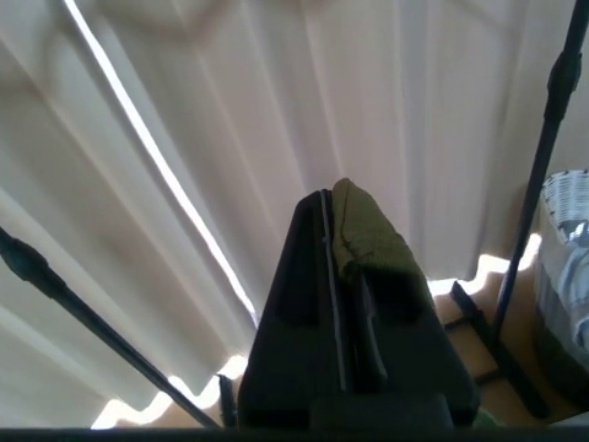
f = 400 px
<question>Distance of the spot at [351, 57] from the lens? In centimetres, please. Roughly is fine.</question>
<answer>Around 61 cm</answer>
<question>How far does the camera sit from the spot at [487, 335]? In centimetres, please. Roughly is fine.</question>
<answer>Around 106 cm</answer>
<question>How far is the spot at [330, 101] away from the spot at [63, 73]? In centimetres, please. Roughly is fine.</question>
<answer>Around 39 cm</answer>
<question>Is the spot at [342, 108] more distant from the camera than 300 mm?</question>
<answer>Yes</answer>
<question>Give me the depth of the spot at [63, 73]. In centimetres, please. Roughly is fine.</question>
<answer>Around 50 cm</answer>
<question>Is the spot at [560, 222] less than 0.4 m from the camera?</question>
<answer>No</answer>
